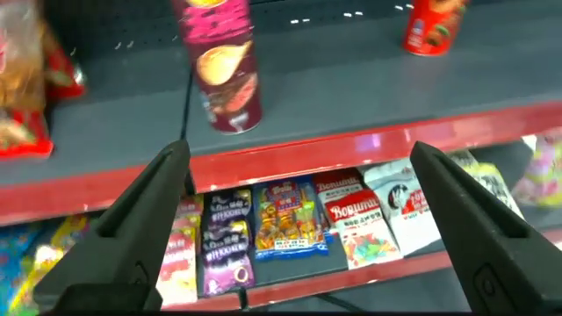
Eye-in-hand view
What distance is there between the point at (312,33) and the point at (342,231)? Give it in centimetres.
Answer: 42.3 cm.
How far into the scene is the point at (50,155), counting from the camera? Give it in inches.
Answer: 13.1 in.
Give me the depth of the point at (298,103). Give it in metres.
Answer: 0.360 m.
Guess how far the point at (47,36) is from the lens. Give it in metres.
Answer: 0.392 m.
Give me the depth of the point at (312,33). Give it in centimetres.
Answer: 50.4 cm.
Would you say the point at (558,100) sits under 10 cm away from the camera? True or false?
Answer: False.
